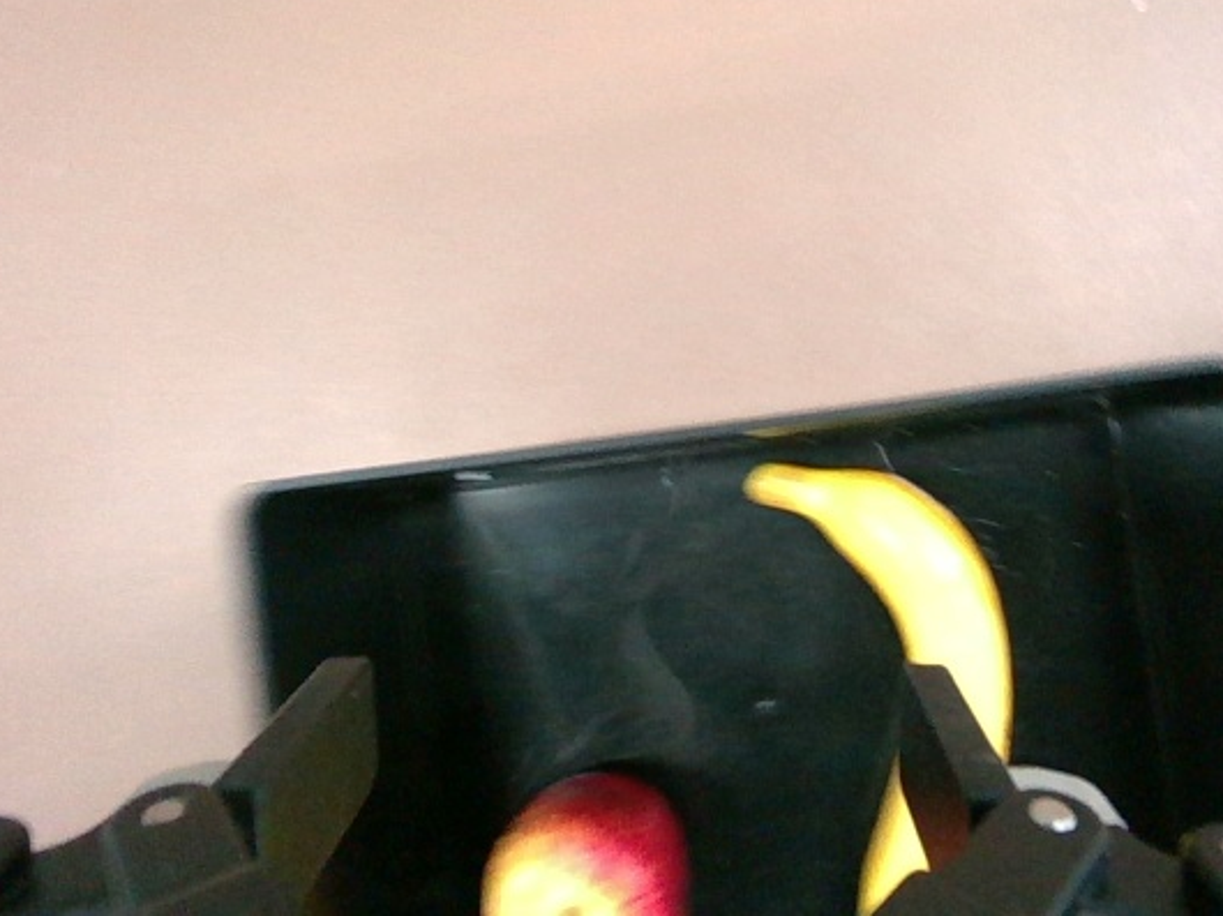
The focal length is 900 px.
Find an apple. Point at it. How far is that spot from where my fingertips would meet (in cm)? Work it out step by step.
Where the fingertips would meet: pixel (636, 710), depth ≈ 16.4 cm
Apple: pixel (596, 847), depth ≈ 30.7 cm
Ahead = object depth − fingertip depth = 30.7 − 16.4 = 14.3 cm
Right of the fingertips ≈ -2.3 cm
Down from the fingertips ≈ 10.2 cm
Total distance = √(ahead² + right² + down²) = √(14.3² + (-2.3)² + 10.2²) = 17.7 cm
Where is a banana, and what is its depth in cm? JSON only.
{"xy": [894, 534], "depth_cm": 32.3}
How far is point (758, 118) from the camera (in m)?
0.369
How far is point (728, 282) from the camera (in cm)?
36.9
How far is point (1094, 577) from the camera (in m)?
0.346
